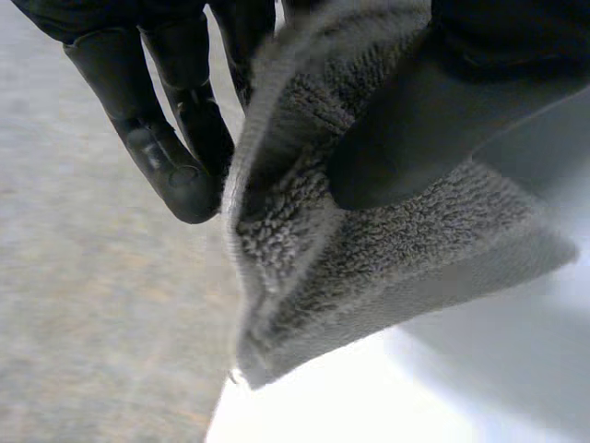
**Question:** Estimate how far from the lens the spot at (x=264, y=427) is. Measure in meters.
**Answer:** roughly 0.420 m

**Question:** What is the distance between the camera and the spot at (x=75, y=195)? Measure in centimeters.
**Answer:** roughly 50.1 cm

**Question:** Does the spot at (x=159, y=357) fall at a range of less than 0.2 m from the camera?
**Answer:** no

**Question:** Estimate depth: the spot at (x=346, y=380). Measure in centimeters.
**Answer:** roughly 31.8 cm

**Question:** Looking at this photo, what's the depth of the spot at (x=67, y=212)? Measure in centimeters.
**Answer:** roughly 49.8 cm

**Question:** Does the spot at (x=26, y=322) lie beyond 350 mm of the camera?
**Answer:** yes

